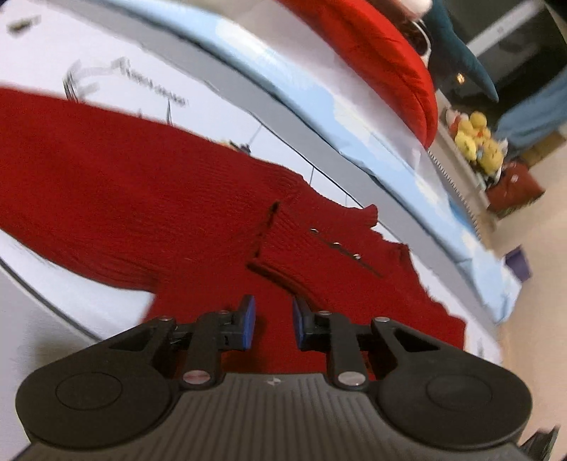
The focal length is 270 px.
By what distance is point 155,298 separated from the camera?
0.168 m

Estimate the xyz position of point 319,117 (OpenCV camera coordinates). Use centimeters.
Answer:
(8.0, -21.6, 44.2)

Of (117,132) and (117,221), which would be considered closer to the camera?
(117,221)

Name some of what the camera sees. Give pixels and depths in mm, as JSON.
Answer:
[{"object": "red ribbed knit sweater", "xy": [142, 199], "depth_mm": 184}]

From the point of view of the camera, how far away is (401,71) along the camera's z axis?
44.4cm

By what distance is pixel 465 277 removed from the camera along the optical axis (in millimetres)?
632

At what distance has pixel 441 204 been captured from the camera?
66.0 cm

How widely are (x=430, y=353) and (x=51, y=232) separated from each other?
0.215 meters

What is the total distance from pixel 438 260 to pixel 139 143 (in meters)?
0.618

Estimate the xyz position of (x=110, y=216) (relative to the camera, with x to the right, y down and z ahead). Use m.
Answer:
(-0.121, -0.015, 0.164)

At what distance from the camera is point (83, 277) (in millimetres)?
144

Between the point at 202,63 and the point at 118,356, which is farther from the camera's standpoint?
the point at 202,63

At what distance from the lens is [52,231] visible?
13.3cm

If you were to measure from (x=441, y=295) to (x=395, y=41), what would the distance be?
554 millimetres

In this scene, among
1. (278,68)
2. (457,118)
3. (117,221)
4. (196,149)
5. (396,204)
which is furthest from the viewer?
(457,118)

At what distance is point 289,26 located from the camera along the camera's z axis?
16.09 inches

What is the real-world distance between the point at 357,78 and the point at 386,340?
0.589m

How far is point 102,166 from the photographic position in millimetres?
174
